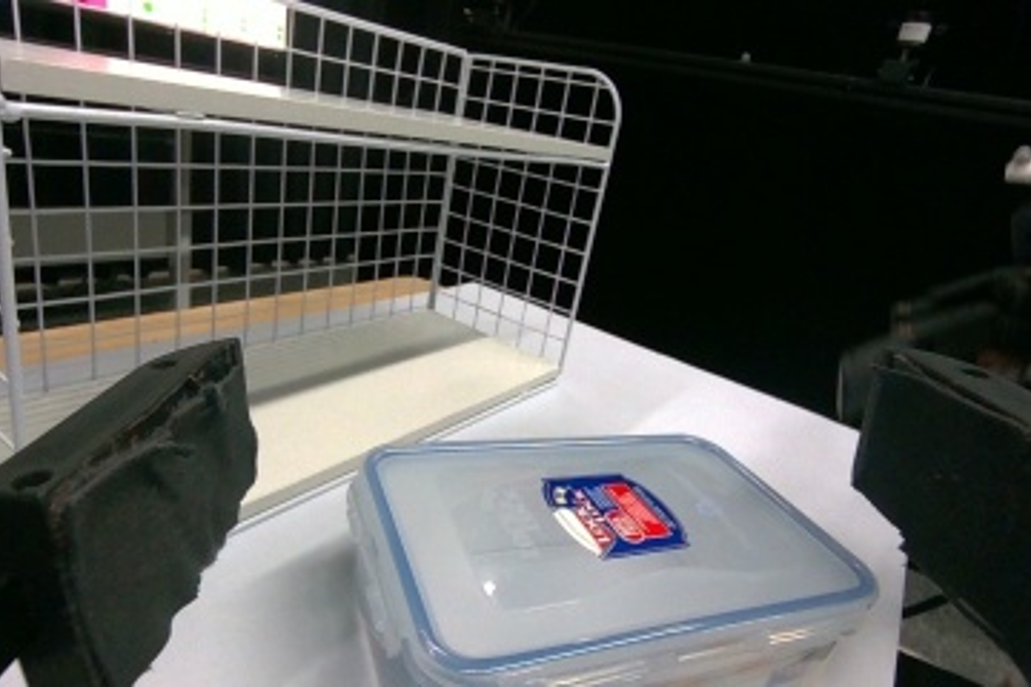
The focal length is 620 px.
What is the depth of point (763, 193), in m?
1.19
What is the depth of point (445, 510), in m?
0.24
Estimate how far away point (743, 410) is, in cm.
55.8
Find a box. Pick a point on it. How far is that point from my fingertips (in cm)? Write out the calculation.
Where the fingertips would meet: at (548, 385), depth ≈ 11.4 cm
Box: at (582, 562), depth ≈ 22.3 cm
Forward = object depth − fingertip depth = 22.3 − 11.4 = 10.9 cm
Right of the fingertips ≈ 2.2 cm
Down from the fingertips ≈ 7.1 cm
Distance = √(forward² + right² + down²) = √(10.9² + 2.2² + 7.1²) = 13.2 cm
